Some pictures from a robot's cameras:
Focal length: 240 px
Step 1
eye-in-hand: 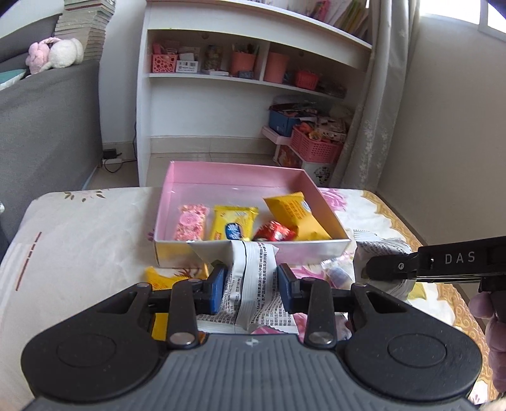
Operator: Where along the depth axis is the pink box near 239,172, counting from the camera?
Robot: 16.8 inches.
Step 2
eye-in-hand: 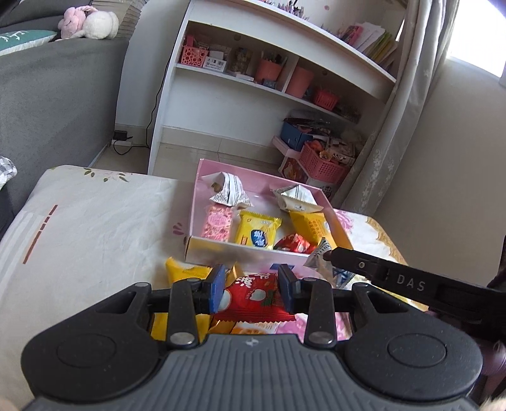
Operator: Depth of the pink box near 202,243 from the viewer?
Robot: 10.3 inches.
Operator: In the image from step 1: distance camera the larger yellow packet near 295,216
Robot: 12.8 inches.
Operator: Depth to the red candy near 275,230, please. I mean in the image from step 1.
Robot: 11.8 inches.
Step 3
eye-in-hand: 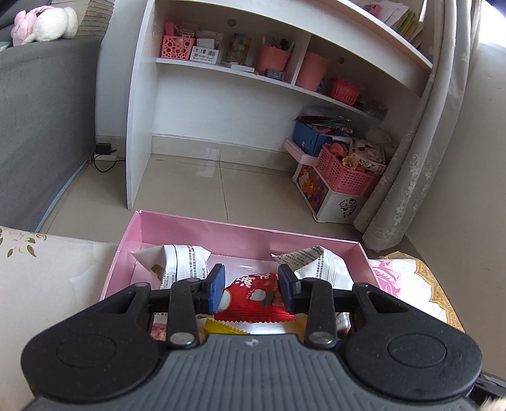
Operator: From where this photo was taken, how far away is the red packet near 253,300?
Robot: 5.2 inches.
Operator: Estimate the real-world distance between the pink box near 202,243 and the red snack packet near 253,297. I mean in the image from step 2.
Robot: 5.6 inches.
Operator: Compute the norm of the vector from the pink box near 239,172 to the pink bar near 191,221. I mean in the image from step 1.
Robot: 6.4 inches.
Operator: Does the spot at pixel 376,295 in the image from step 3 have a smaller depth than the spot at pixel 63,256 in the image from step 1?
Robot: Yep.
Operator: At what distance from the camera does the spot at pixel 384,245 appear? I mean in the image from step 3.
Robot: 30.5 inches.
